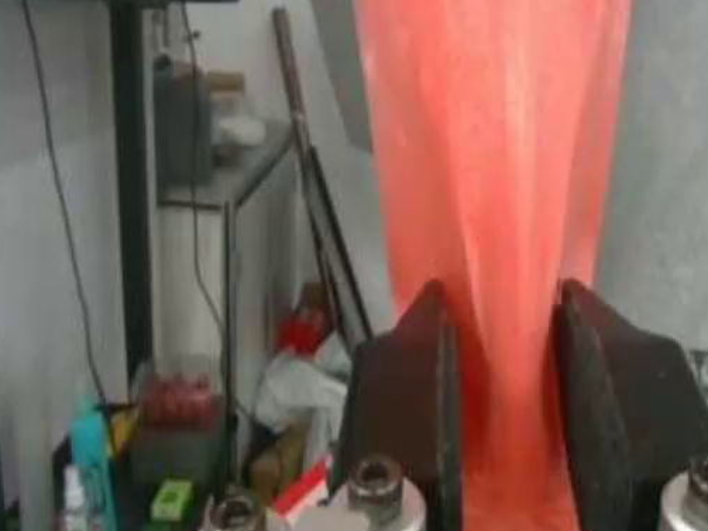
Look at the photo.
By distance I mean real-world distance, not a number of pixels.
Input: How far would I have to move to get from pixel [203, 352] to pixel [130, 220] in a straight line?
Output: approx. 0.51 metres
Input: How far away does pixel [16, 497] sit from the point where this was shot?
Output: approx. 1.05 metres
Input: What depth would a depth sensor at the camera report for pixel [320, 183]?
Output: approx. 2.54 metres
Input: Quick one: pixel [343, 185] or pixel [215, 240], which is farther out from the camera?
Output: pixel [343, 185]
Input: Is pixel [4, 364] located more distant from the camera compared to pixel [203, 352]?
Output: no
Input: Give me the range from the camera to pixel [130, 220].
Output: approx. 1.30 metres
